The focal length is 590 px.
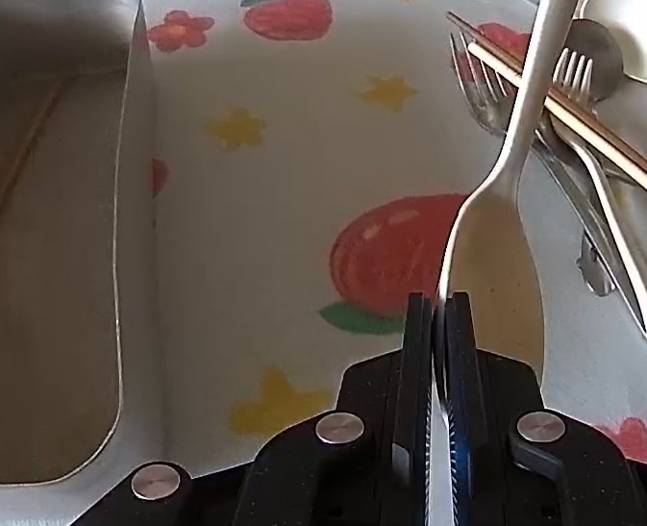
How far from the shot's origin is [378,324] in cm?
21.0

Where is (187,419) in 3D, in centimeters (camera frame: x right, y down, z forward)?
(-4.6, 5.3, 19.0)

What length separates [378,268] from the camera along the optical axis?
0.222m

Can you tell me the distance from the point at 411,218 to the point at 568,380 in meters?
0.088

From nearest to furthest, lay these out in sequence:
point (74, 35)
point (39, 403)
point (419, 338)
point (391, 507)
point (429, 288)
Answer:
point (391, 507) → point (419, 338) → point (39, 403) → point (429, 288) → point (74, 35)

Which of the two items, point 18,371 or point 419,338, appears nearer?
point 419,338

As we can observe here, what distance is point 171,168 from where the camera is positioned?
0.243 metres

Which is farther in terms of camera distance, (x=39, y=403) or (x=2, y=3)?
(x=2, y=3)

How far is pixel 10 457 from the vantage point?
17.8cm

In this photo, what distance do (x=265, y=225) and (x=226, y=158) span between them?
0.127ft

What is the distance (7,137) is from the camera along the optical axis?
0.248m

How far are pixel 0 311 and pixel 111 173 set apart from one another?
0.248 feet

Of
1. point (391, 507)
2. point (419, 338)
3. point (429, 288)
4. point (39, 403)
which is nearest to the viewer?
point (391, 507)

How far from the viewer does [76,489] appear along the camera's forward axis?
0.447 feet

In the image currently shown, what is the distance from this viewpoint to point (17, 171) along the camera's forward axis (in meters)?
0.239

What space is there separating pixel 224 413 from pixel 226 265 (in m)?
0.057

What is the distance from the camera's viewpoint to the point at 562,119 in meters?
0.246

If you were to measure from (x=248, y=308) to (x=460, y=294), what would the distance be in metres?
0.110

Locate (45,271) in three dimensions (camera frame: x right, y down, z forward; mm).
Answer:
(-110, 7, 215)

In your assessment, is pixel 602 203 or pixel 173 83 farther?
pixel 173 83

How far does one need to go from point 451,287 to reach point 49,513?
0.138m

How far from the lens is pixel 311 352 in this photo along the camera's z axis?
204 millimetres

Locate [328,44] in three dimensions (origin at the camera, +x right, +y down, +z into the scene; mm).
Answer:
(0, -110, 287)
